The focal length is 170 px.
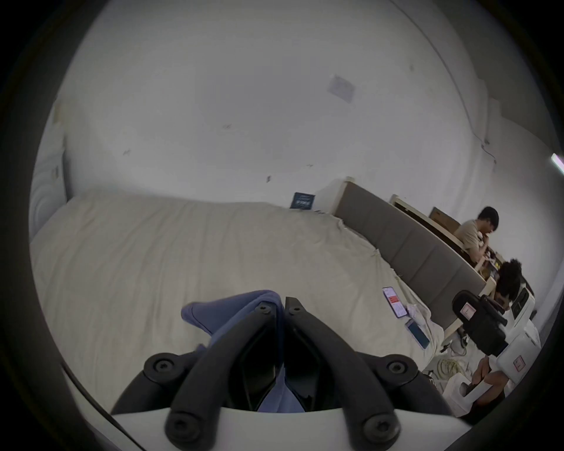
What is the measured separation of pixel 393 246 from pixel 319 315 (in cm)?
59.9

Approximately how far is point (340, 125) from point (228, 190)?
36.10 inches

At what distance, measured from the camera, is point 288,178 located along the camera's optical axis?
1.127m

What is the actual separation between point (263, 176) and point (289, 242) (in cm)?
51.5

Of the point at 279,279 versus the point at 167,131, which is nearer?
the point at 279,279

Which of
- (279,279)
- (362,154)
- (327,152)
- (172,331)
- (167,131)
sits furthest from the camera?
(362,154)

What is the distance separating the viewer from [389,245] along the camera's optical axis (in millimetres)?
802

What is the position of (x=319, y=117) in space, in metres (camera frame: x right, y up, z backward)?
(0.247, 0.731, -0.951)

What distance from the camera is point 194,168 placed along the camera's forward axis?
34.64 inches

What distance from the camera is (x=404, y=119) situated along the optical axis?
3.635 ft

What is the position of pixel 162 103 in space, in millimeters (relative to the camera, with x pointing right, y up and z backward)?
(-683, 697, -601)

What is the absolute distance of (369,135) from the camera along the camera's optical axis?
112.3 cm

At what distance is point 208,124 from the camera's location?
30.55 inches

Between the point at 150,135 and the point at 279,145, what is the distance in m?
0.814

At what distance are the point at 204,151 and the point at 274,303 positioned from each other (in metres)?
1.011

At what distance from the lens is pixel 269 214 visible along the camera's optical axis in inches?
39.37

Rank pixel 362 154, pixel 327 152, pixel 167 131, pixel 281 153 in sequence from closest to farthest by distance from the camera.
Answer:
pixel 167 131
pixel 281 153
pixel 327 152
pixel 362 154

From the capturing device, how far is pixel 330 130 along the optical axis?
1019mm

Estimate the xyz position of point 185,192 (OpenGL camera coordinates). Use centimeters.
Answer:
(-61.8, 21.5, -93.2)

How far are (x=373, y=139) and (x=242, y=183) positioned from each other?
1.135m

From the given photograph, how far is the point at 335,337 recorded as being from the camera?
63 mm

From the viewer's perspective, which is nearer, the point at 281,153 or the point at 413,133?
the point at 281,153

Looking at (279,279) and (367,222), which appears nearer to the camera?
(279,279)
